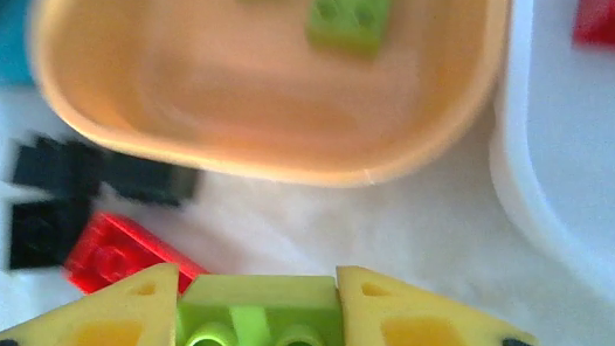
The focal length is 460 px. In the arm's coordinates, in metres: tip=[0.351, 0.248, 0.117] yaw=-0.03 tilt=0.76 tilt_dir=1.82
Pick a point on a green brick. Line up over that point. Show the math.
Green brick: at (253, 298)
Where the gripper would land: (250, 292)
Offset right in the image ≈ 0.006 m
Offset up in the image ≈ 0.001 m
Image right, in the arm's axes = (cos(yaw), sin(yaw)) = (cos(-0.03), sin(-0.03)) = (1.000, -0.030)
Image up, in the arm's axes = (-sin(yaw), cos(yaw)) = (0.030, 1.000)
Move = offset right * image right + offset up * image up = 0.006 * (1.000, -0.030) + 0.001 * (0.030, 1.000) = (0.006, 0.001) m
Target = tip + move = (0.351, 0.248) + (0.006, 0.001) = (0.357, 0.249) m
Distance to move = sqrt(0.006^2 + 0.001^2) = 0.006 m
Lined up before moving (within 0.02 m)? 0.006 < 0.02, so yes
